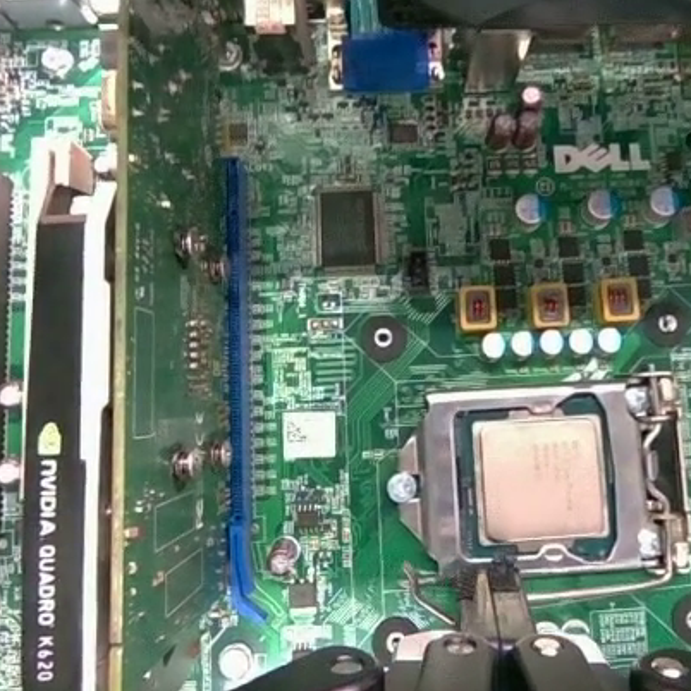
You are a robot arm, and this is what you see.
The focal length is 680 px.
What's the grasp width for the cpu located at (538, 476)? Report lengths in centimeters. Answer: 3.1cm
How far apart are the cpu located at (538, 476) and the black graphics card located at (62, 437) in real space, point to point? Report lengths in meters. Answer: 0.108m
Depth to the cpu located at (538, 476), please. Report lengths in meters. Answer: 0.168m
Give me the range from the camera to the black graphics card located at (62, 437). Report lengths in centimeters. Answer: 10.1cm
